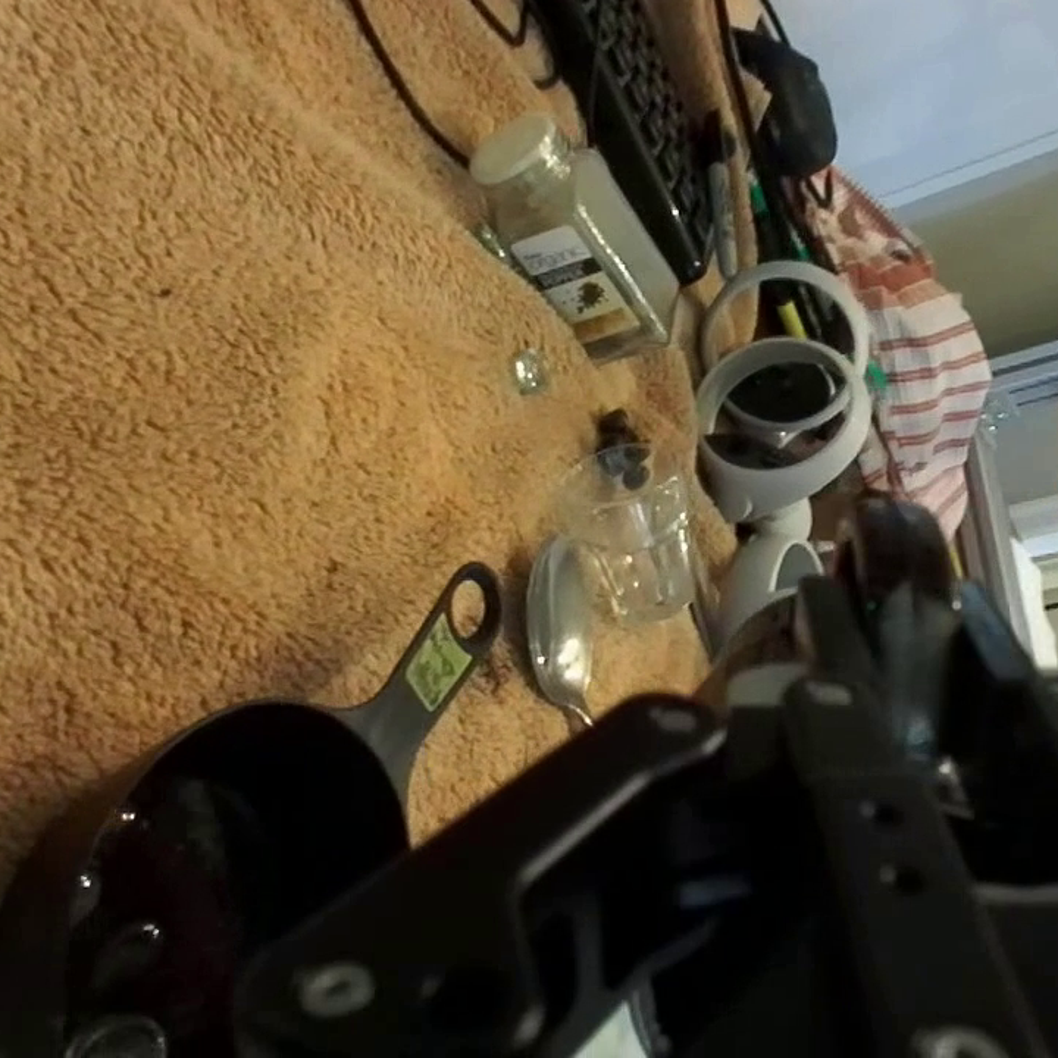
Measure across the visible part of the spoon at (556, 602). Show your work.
True size ≈ 6.3 cm
Edge pixels: (554, 538), (562, 710)
Apparent size = sqrt((562 - 554)^2 + (710 - 538)^2) = 172 px
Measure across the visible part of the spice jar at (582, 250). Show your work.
True size ≈ 10.6 cm
Edge pixels: (505, 127), (644, 348)
Apparent size = sqrt((644 - 505)^2 + (348 - 127)^2) = 261 px
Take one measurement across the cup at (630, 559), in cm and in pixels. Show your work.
True size ≈ 7.8 cm
Edge pixels: (616, 447), (638, 623)
Apparent size = sqrt((638 - 616)^2 + (623 - 447)^2) = 177 px
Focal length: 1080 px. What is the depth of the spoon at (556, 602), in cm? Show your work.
Depth = focal length * true size / apparent size = 1080 * 6.3 / 172 = 39.6 cm
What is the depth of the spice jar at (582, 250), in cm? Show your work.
Depth = focal length * true size / apparent size = 1080 * 10.6 / 261 = 43.9 cm
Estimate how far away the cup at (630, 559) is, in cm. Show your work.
Depth = focal length * true size / apparent size = 1080 * 7.8 / 177 = 47.6 cm
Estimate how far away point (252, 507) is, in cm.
29.0
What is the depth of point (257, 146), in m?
0.318
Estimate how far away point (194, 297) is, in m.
0.292
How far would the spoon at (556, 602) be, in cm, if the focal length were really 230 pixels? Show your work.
Depth = focal length * true size / apparent size = 230 * 6.3 / 172 = 8.4 cm
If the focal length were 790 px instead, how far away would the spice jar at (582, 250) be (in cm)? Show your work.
Depth = focal length * true size / apparent size = 790 * 10.6 / 261 = 32.1 cm
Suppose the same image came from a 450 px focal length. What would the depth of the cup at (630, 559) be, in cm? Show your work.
Depth = focal length * true size / apparent size = 450 * 7.8 / 177 = 19.8 cm
